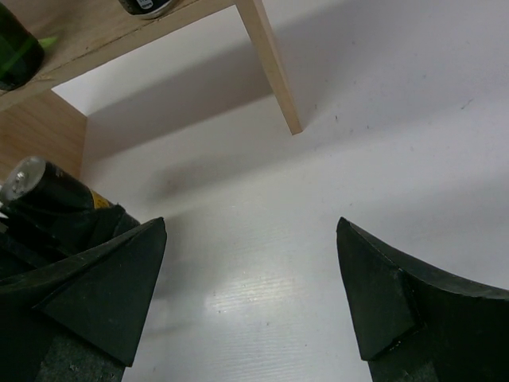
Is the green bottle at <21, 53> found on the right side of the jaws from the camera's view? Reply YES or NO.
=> NO
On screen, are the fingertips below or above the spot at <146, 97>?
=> below
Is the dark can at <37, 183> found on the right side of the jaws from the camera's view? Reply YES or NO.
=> NO
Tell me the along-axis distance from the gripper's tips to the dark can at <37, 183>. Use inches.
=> 4.2 in
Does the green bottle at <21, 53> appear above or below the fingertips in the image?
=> above
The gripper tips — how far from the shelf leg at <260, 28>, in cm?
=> 20.7 cm
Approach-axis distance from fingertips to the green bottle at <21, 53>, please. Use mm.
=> 187 mm
